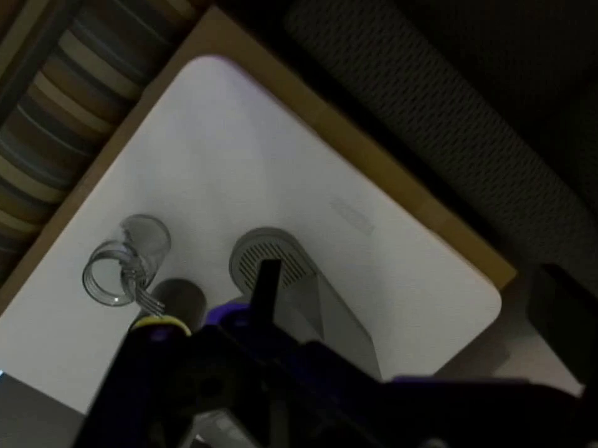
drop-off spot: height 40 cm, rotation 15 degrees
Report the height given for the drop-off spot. The height given for the drop-off spot is 40 cm.
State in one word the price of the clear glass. Unknown
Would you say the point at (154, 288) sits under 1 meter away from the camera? yep
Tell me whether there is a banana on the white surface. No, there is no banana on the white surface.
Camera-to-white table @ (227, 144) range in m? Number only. 0.625
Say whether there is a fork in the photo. Yes, a fork is visible in the photo.
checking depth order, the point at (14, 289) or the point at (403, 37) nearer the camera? point at (403, 37)
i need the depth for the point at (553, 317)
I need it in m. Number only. 0.140
